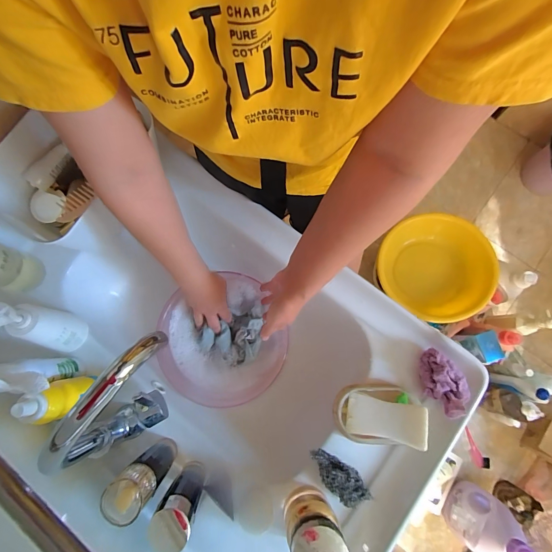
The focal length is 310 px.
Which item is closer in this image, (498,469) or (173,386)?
(173,386)

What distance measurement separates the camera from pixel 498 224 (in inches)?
53.46

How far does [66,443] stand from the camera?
0.27 metres

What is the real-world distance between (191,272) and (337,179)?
0.818 feet

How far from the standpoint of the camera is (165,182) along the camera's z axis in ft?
1.23

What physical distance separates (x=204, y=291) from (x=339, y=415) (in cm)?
28.2

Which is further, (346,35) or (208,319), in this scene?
(208,319)

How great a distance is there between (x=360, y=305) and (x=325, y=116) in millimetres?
360

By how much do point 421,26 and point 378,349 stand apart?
46.3cm

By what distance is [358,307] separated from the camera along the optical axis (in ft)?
1.79

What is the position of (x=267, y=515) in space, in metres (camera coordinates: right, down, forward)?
(-0.014, 0.337, 0.446)

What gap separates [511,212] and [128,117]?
1.56 meters

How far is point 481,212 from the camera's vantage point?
135.2 cm

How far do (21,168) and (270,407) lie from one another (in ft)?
1.90

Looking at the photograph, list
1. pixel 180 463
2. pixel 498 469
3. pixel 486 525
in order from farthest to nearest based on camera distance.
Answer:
pixel 498 469
pixel 486 525
pixel 180 463

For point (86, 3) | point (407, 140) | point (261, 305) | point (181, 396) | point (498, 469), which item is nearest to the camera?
point (86, 3)

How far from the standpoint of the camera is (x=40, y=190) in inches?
19.70

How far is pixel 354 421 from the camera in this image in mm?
479

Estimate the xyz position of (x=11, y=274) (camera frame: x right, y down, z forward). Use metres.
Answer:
(-0.410, -0.001, 0.457)

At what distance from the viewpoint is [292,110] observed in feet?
0.83

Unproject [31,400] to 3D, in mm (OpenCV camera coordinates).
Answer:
(-284, 145, 346)

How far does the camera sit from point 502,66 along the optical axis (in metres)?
0.18
